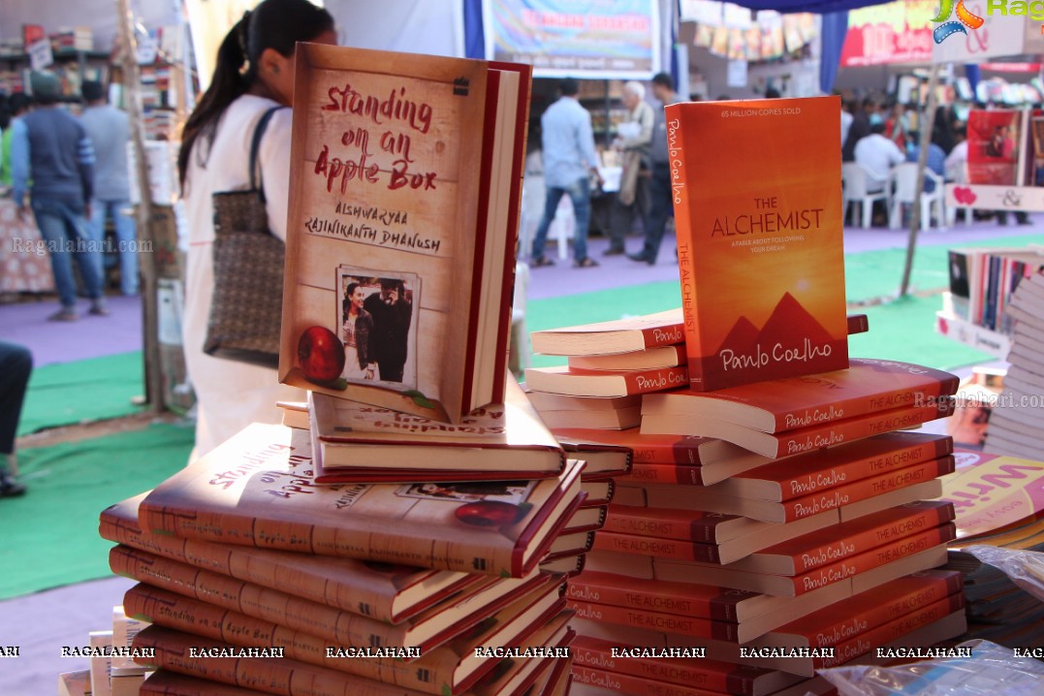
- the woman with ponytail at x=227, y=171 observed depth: 2.49 m
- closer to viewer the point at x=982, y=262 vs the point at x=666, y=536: the point at x=666, y=536
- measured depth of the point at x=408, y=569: 1.26 m
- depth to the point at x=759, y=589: 1.53 m
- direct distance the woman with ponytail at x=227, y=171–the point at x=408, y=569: 1.39 m
